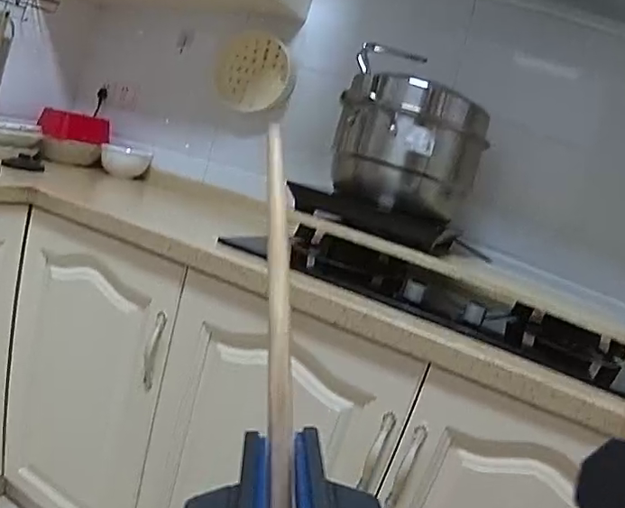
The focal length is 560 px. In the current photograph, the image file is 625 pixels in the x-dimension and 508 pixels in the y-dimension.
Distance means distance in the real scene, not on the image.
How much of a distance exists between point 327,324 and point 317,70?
0.83 meters

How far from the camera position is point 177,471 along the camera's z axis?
0.90 meters

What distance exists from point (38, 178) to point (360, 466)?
0.90m

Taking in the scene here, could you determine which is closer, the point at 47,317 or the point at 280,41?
the point at 47,317

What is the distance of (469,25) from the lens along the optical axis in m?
1.23

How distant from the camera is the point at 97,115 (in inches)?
65.04

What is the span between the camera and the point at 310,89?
4.554 feet

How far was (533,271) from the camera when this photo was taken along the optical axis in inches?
47.54

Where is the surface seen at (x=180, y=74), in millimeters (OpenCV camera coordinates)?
(-374, -529, 1530)

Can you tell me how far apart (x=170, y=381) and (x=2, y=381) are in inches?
18.77

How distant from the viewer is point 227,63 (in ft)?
4.74

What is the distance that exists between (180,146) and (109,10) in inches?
22.98

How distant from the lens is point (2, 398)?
1070 mm

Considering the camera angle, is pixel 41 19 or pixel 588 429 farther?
pixel 41 19

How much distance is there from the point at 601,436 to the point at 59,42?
174.0cm

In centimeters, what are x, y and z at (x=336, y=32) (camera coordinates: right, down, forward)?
(6.8, -57.1, 135.4)

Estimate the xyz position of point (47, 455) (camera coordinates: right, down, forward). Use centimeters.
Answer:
(-57.2, 42.7, 104.4)

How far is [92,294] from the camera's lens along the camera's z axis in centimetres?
94.8

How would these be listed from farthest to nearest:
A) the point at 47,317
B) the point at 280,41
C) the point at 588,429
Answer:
the point at 280,41
the point at 47,317
the point at 588,429

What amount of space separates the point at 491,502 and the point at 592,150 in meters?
0.83

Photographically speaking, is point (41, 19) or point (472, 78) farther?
point (41, 19)

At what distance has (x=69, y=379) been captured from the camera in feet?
3.25

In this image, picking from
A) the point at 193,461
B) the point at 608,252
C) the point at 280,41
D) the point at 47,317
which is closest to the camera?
the point at 193,461
